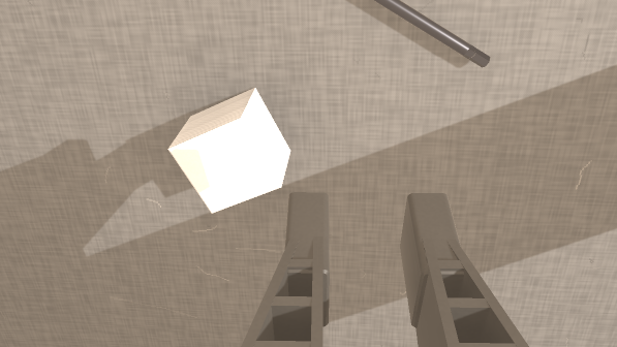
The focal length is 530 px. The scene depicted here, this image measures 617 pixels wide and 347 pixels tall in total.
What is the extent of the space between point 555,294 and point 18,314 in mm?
305

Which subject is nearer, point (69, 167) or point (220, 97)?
point (220, 97)

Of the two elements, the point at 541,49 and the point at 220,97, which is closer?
the point at 541,49

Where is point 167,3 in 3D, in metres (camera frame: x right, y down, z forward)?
(-0.057, -0.069, 0.215)

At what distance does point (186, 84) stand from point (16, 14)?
0.076 meters

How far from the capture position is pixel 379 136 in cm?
23.6

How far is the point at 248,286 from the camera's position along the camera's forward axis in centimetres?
29.0

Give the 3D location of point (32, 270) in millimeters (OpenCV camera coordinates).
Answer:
(-155, 54, 298)

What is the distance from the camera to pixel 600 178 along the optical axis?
0.237 m

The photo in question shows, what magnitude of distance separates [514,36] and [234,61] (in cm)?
11.5

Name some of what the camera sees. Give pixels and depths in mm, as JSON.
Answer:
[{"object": "cube", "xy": [232, 151], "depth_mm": 208}]

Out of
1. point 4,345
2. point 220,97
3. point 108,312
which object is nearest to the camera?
point 220,97

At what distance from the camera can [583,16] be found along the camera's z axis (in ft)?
0.664

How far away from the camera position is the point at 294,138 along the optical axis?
24.1 cm

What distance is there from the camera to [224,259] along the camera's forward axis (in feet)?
0.923

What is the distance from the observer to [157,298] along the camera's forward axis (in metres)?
0.301

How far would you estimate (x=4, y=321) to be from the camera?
0.322 meters

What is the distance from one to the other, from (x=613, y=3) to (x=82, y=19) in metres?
0.212
